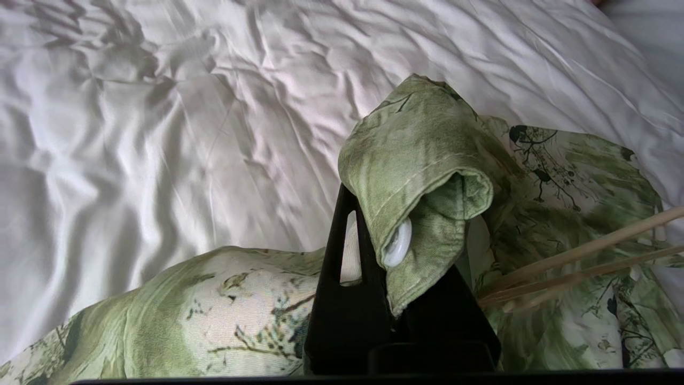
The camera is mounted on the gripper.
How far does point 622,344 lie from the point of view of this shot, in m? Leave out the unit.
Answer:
0.324
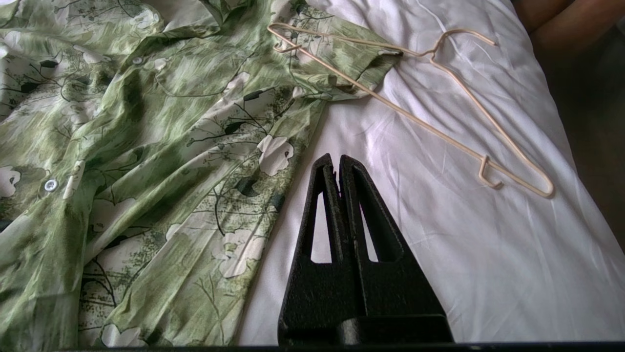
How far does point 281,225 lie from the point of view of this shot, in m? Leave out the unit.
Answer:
0.290
